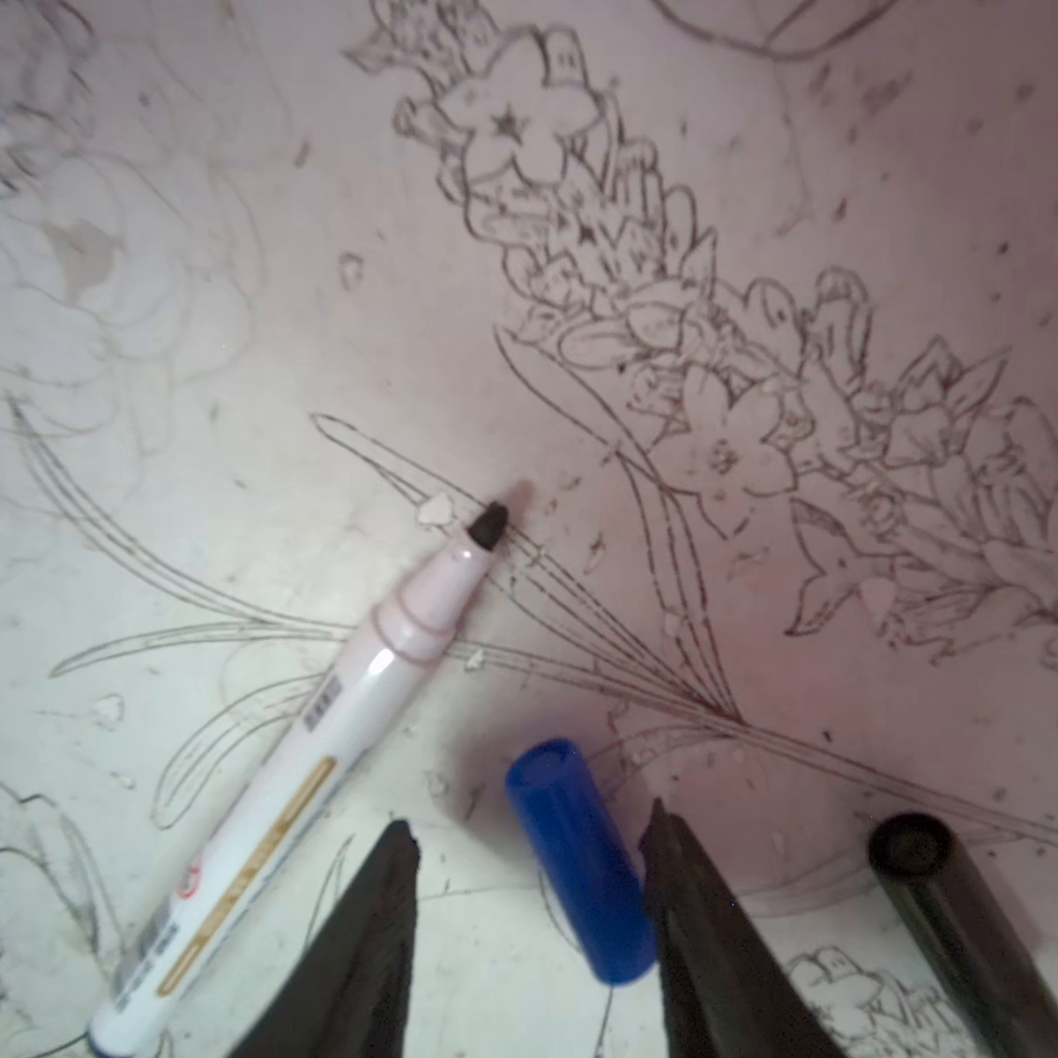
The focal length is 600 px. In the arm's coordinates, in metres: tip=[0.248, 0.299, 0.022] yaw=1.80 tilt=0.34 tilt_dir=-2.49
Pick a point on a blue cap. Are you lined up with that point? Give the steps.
Blue cap: at (555, 802)
Where the gripper would land: (524, 852)
Error right in the picture ≈ 0.005 m
Error up in the picture ≈ 0.008 m
Picture right, in the arm's axes = (cos(yaw), sin(yaw)) = (cos(1.80), sin(1.80)) = (-0.227, 0.974)
Picture up, in the arm's axes = (-sin(yaw), cos(yaw)) = (-0.974, -0.227)
Move = error right × picture right + error up × picture up = 0.005 × (-0.227, 0.974) + 0.008 × (-0.974, -0.227) = (-0.009, 0.003) m
Goal = tip + move = (0.248, 0.299) + (-0.009, 0.003) = (0.239, 0.302) m
Distance to move = √((-0.009)² + 0.003²) = 0.009 m
Lined up (within 0.02 m)? 0.009 < 0.02, so yes
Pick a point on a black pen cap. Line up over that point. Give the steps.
Black pen cap: at (955, 920)
Where the gripper would land: (524, 852)
Error right in the picture ≈ 0.064 m
Error up in the picture ≈ -0.005 m
Picture right, in the arm's axes = (cos(yaw), sin(yaw)) = (cos(1.80), sin(1.80)) = (-0.227, 0.974)
Picture up, in the arm's axes = (-sin(yaw), cos(yaw)) = (-0.974, -0.227)
Move = error right × picture right + error up × picture up = 0.064 × (-0.227, 0.974) + (-0.005) × (-0.974, -0.227) = (-0.010, 0.063) m
Goal = tip + move = (0.248, 0.299) + (-0.010, 0.063) = (0.238, 0.362) m
Distance to move = √((-0.010)² + 0.063²) = 0.064 m
Lined up before the move (within 0.02 m)? 0.064 ≥ 0.02, so no
